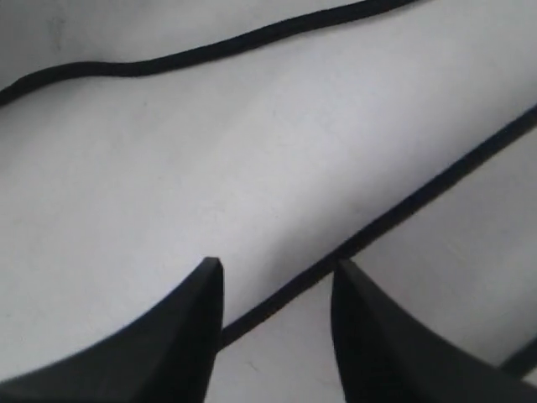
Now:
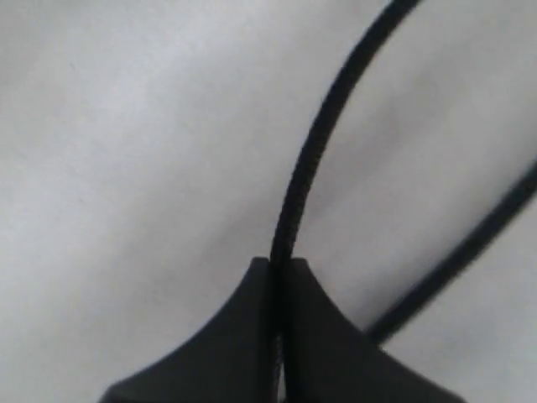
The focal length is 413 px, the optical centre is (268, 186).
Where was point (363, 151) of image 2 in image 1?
[525, 167]
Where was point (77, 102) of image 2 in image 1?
[271, 131]
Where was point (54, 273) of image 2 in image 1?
[242, 270]
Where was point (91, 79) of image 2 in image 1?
[282, 113]
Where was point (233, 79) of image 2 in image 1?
[397, 107]
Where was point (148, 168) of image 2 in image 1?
[321, 183]
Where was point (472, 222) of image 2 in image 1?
out of view
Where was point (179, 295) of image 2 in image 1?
hidden
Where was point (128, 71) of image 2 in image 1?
[311, 106]
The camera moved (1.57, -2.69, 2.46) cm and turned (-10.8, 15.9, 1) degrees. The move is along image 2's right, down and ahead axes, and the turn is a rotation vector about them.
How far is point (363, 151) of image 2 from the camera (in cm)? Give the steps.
Match in image 1: (525, 167)
Lens distortion: small
With the camera's turn undone = (525, 167) rotated by (10.8, -15.9, -1) degrees = (390, 91)
Disparity in y = 91 − 151 = -60 px
Pixels from centre = 91 − 186 = -95 px
Depth = (focal length × move down − pixels from centre × move ahead) / disparity = (413 × (-2.69) − (-95) × 2.46) / (-60) = (-1110.97 − (-233.7)) / (-60) = -877.27 / (-60) = 14.6 cm
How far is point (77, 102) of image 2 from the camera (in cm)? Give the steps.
Match in image 1: (271, 131)
Lens distortion: small
With the camera's turn undone = (271, 131) rotated by (10.8, -15.9, -1) degrees = (149, 45)
Disparity in x = 149 − 77 = 72 px
Pixels from centre = 149 − 268 = -119 px
Depth = (focal length × move right − pixels from centre × move ahead) / disparity = (413 × 1.57 − (-119) × 2.46) / 72 = (648.41 − (-292.74)) / 72 = 941.15 / 72 = 13.1 cm
